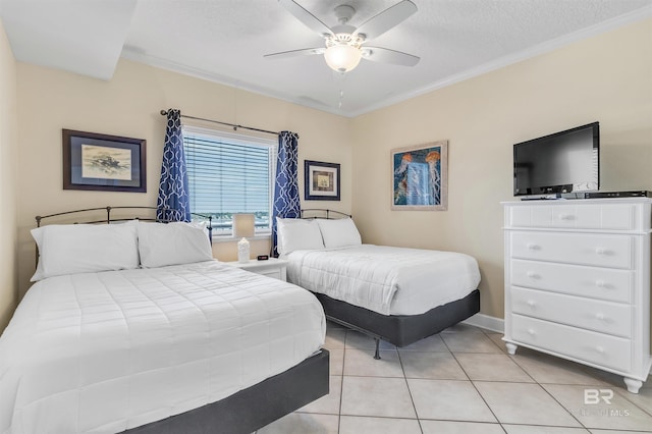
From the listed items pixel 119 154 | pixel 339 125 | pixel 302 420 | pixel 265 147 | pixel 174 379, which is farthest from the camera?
pixel 339 125

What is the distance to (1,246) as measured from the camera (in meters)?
1.98

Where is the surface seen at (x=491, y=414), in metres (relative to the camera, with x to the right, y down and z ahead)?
(1.00, 1.19, 1.92)

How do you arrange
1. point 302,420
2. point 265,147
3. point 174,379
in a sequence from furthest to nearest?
1. point 265,147
2. point 302,420
3. point 174,379

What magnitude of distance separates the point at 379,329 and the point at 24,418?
83.1 inches

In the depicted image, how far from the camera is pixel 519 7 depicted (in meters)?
2.37

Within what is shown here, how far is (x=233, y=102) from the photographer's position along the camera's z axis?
3.74m

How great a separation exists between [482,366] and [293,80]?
3391 mm

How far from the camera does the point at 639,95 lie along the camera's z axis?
8.07 ft

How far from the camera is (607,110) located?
2607mm

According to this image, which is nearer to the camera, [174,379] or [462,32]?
[174,379]

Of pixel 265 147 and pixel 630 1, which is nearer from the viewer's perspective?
pixel 630 1

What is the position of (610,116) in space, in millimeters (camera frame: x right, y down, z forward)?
(2318, -817, 2590)

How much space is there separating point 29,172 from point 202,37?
180 centimetres

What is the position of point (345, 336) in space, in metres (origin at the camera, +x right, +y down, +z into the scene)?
(0.20, 1.19, 3.17)

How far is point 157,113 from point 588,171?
3.82m

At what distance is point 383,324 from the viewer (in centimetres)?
253

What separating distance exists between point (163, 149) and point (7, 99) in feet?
3.89

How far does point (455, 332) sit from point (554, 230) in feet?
4.71

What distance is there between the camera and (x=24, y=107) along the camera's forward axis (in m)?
2.57

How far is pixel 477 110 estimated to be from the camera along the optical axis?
3.46 meters

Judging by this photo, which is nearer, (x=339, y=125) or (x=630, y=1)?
(x=630, y=1)

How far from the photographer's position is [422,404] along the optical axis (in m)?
2.02
